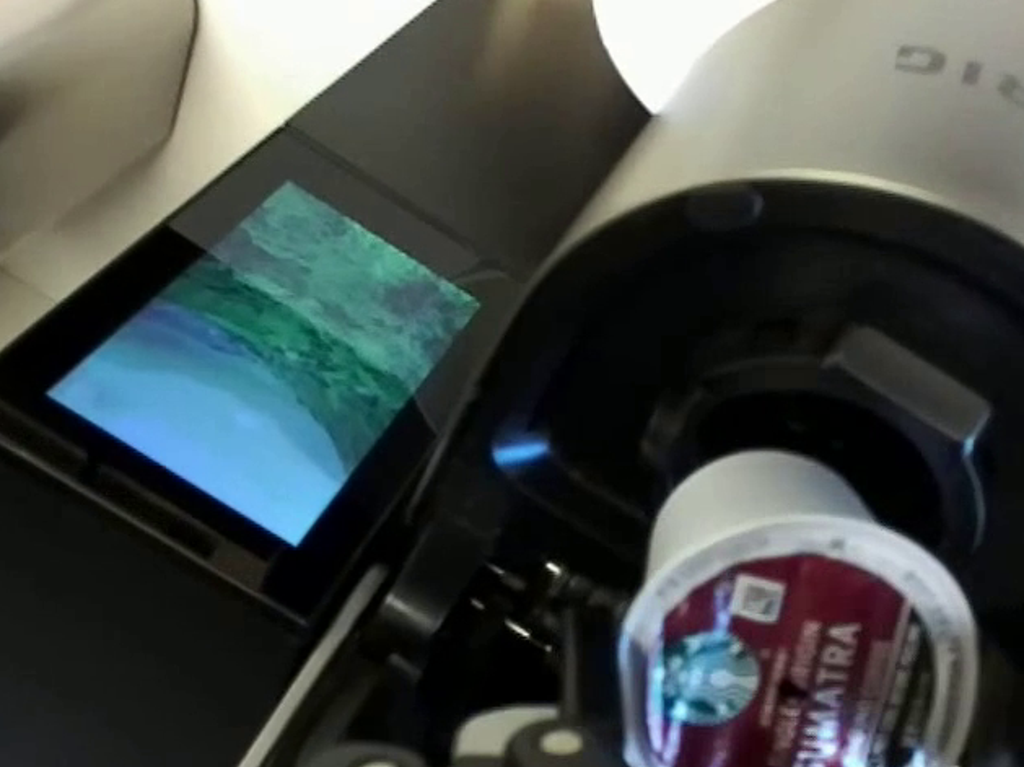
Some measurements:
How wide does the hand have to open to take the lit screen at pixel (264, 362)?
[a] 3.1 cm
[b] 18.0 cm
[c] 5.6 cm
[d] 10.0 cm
[c]
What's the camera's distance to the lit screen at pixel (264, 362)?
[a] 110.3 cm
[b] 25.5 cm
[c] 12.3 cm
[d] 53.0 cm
[b]
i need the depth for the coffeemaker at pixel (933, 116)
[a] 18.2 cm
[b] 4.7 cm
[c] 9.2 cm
[a]
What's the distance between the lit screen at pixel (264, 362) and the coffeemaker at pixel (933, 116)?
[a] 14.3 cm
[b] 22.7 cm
[a]
